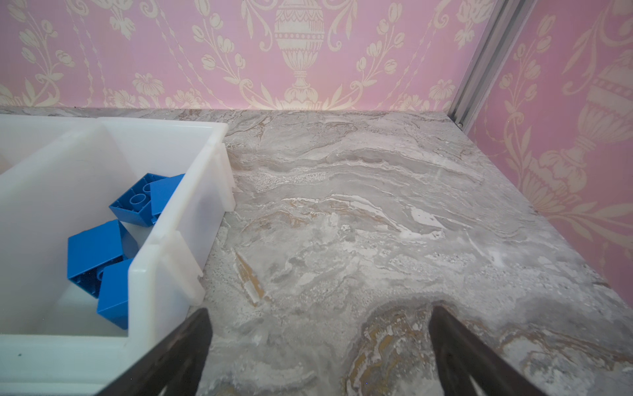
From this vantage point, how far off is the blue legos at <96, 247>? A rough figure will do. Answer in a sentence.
I'd say 6 inches.
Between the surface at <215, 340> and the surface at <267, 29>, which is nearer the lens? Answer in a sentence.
The closer one is the surface at <215, 340>.
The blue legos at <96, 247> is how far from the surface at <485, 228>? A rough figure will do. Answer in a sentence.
That's roughly 14 inches.
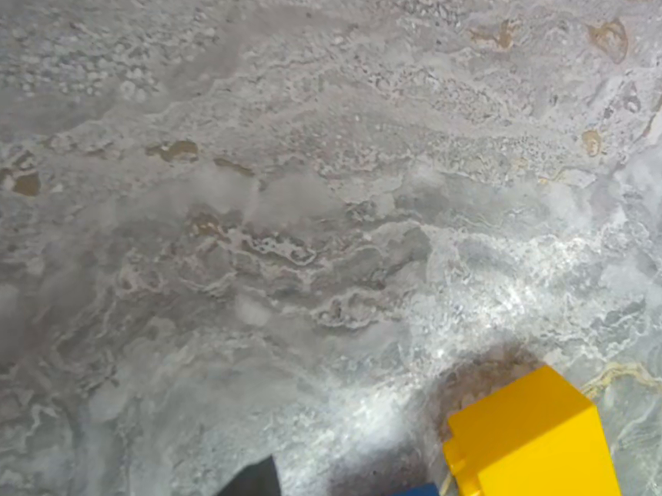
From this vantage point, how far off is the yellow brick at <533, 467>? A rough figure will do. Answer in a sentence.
I'd say 6 inches.
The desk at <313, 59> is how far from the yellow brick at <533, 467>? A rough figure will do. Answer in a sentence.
That's roughly 5 inches.
